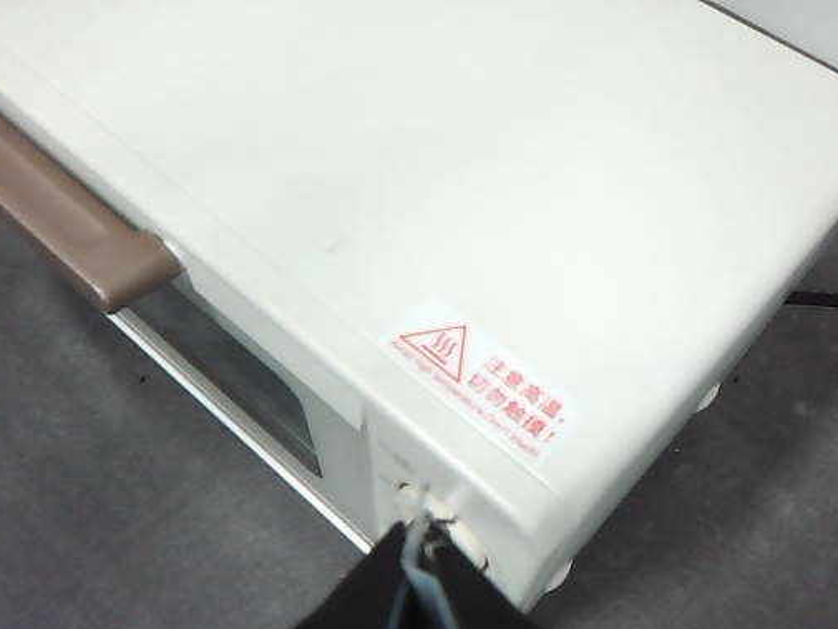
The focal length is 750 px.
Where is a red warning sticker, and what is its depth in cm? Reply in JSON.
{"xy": [521, 410], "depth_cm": 18.9}
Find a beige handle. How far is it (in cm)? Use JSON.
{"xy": [112, 261], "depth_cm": 22.0}
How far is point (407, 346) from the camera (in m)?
0.196
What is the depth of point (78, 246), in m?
0.223
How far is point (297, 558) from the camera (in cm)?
37.7
